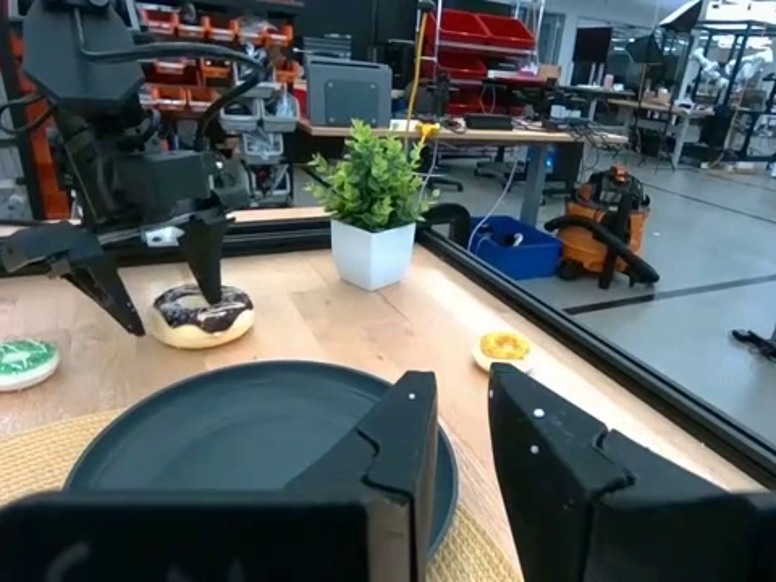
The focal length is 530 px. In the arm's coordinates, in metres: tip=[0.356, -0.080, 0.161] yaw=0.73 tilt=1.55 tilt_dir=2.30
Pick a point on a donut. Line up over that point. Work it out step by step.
Donut: pixel (191, 324)
Going straight down, the gripper lands: below the picture
Error right in the picture ≈ -0.177 m
Error up in the picture ≈ 0.278 m
Picture right, in the arm's axes = (cos(yaw), sin(yaw)) = (cos(0.73), sin(0.73)) = (0.745, 0.667)
Picture up, in the arm's axes = (-sin(yaw), cos(yaw)) = (-0.667, 0.745)
Move = error right × picture right + error up × picture up = -0.177 × (0.745, 0.667) + 0.278 × (-0.667, 0.745) = (-0.317, 0.089) m
New position = tip + move = (0.356, -0.080) + (-0.317, 0.089) = (0.039, 0.009) m
Length of the move = √((-0.317)² + 0.089²) = 0.329 m
Lined up already (within 0.02 m)? 0.329 ≥ 0.02, so no
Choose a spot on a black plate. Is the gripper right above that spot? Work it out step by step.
Black plate: pixel (231, 430)
Going straight down, the gripper lands: below the picture
Error right in the picture ≈ -0.112 m
Error up in the picture ≈ 0.170 m
Picture right, in the arm's axes = (cos(yaw), sin(yaw)) = (cos(0.73), sin(0.73)) = (0.745, 0.667)
Picture up, in the arm's axes = (-sin(yaw), cos(yaw)) = (-0.667, 0.745)
Move = error right × picture right + error up × picture up = -0.112 × (0.745, 0.667) + 0.170 × (-0.667, 0.745) = (-0.197, 0.052) m
New position = tip + move = (0.356, -0.080) + (-0.197, 0.052) = (0.159, -0.028) m
Length of the move = √((-0.197)² + 0.052²) = 0.204 m
Lined up (within 0.02 m)? 0.204 ≥ 0.02, so no
